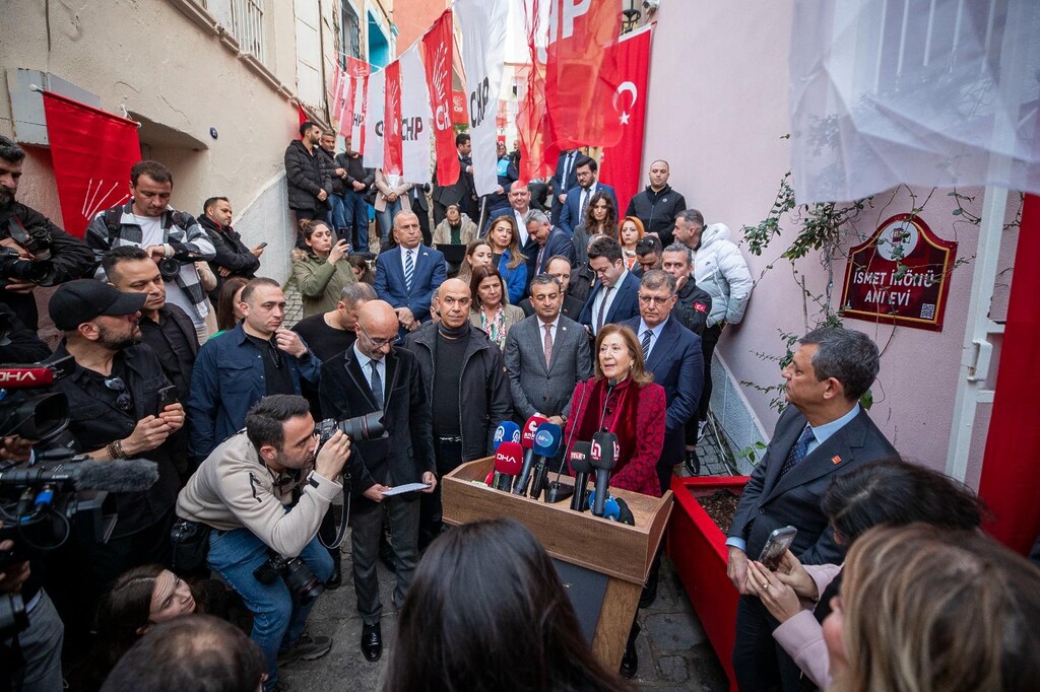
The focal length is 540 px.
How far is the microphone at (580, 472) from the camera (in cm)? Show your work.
Edge pixels: (580, 441), (581, 512)
Actual span across the view: about 30.2 cm
Span in the image = sqrt((581 - 580)^2 + (512 - 441)^2) = 71 px
Distance = focal length * actual span / span in the image = 540 * 30.2 / 71 = 229.7 cm
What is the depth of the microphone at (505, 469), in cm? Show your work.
Edge pixels: (509, 441), (505, 491)
Actual span across the view: about 22.8 cm
Span in the image = sqrt((509 - 505)^2 + (491 - 441)^2) = 50 px
Distance = focal length * actual span / span in the image = 540 * 22.8 / 50 = 246.2 cm
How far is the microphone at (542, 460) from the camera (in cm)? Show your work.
Edge pixels: (545, 421), (538, 498)
Actual span across the view: about 34.2 cm
Span in the image = sqrt((545 - 538)^2 + (498 - 421)^2) = 77 px
Distance = focal length * actual span / span in the image = 540 * 34.2 / 77 = 239.8 cm
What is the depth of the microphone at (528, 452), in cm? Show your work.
Edge pixels: (538, 414), (514, 493)
Actual span across the view: about 37.3 cm
Span in the image = sqrt((538 - 514)^2 + (493 - 414)^2) = 83 px
Distance = focal length * actual span / span in the image = 540 * 37.3 / 83 = 242.7 cm
